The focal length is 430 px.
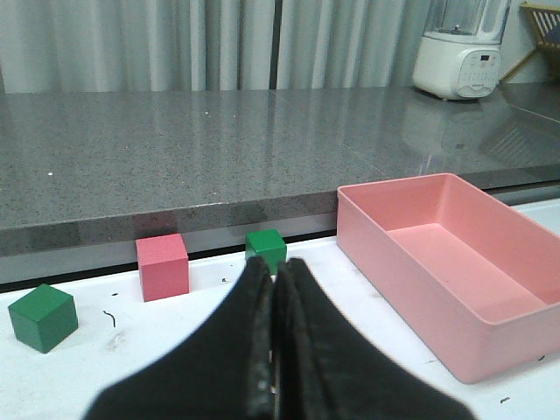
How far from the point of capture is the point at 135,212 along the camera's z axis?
1.914 ft

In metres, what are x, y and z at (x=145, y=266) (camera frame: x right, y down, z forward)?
(-0.169, 0.095, 0.539)

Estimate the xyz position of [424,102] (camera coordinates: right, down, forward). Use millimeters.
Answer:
(409, -249, 1224)

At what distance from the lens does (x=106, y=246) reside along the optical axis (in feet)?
1.932

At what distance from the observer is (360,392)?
0.062m

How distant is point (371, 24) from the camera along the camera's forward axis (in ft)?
4.172

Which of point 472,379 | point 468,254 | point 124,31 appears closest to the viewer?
point 472,379

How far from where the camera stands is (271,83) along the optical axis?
48.30 inches

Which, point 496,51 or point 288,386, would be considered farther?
point 496,51

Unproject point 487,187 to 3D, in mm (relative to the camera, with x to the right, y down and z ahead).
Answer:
(400, -6, 835)

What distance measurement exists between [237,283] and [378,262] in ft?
1.685

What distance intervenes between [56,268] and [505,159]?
821mm

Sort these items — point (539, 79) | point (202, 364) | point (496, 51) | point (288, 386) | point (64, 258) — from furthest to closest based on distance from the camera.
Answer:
point (539, 79) > point (496, 51) > point (64, 258) > point (288, 386) > point (202, 364)

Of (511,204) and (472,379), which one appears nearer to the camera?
(472,379)

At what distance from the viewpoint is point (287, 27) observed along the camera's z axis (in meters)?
1.152

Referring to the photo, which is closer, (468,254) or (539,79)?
(468,254)

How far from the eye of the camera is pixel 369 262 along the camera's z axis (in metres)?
0.614

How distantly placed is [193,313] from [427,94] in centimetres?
104.4

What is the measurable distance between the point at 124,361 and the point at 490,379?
41.3cm

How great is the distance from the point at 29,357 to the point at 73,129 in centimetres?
48.2

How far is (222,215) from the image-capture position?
633 millimetres

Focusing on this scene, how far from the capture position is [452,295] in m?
0.466
